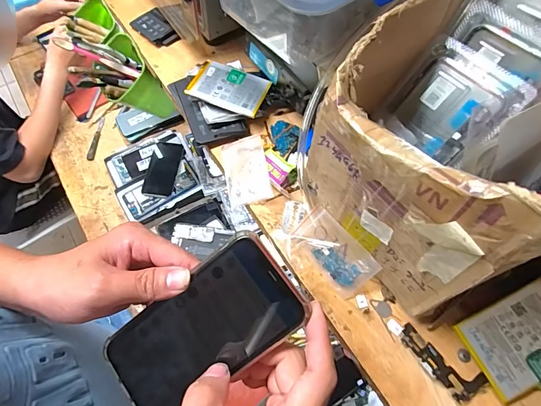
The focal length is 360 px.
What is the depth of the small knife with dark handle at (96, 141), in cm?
93.6
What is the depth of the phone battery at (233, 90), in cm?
44.9
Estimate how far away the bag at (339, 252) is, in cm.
34.8
